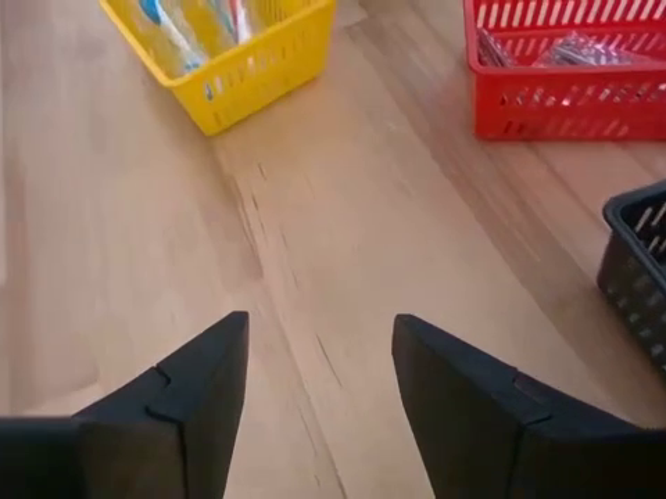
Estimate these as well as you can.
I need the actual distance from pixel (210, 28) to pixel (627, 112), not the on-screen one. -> Approx. 25 centimetres.
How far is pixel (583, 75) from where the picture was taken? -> Approx. 21 centimetres.
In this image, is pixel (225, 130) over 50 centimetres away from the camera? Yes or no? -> No.
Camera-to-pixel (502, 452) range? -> Approx. 7 centimetres.
